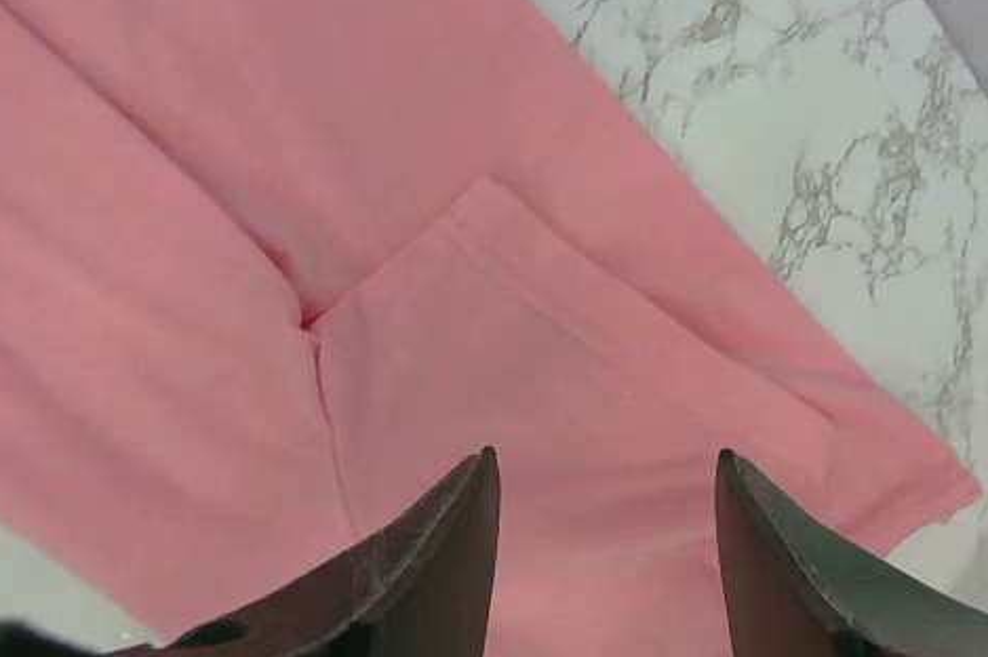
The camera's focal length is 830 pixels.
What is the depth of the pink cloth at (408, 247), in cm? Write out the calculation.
Real size ~ 21.4 cm
Edges: (145, 617), (558, 38)
Apparent size = sqrt((558 - 145)**2 + (617 - 38)**2) = 711 px
Distance from the camera = focal length * real size / apparent size = 830 * 21.4 / 711 = 25.0 cm
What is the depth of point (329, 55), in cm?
24.0
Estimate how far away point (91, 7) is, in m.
0.214
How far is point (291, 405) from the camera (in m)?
0.240
